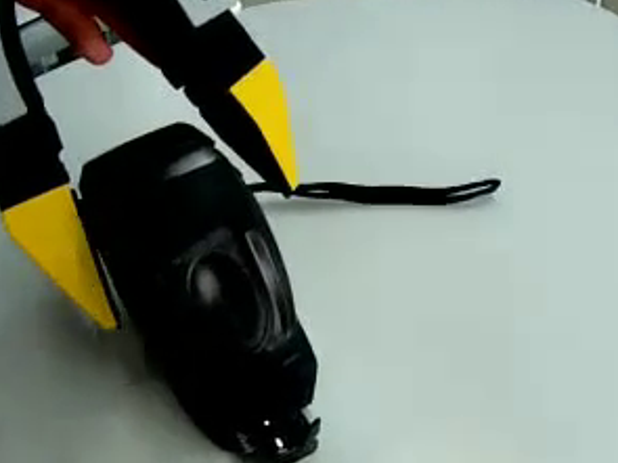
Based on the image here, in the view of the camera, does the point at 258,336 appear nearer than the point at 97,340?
Yes

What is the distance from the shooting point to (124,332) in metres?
0.18

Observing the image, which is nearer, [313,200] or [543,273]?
[543,273]

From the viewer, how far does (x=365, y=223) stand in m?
0.22

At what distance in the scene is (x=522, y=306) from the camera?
17.9 centimetres

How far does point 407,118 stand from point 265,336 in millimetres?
223

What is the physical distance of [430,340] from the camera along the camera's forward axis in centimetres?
16.9

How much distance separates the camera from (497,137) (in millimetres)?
279

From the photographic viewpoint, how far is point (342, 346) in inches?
6.63

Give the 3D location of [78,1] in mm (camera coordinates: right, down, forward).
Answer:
(-85, -92, 137)

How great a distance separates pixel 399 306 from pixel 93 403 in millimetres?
133

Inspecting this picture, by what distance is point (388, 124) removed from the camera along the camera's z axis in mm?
289

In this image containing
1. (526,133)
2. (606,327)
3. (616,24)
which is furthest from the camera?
(616,24)

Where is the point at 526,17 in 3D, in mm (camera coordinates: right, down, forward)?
(312, -318, 531)

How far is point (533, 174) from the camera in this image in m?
0.25

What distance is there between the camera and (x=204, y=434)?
0.14 m

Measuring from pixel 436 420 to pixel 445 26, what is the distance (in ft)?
1.49

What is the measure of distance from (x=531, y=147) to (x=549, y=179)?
34 millimetres

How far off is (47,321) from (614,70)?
59.5 cm

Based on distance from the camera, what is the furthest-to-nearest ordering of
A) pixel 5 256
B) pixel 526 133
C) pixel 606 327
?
pixel 526 133 → pixel 5 256 → pixel 606 327

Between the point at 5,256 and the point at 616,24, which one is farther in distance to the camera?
the point at 616,24

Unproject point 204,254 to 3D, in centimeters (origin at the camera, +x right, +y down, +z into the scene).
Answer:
(-2.7, 0.6, 11.1)
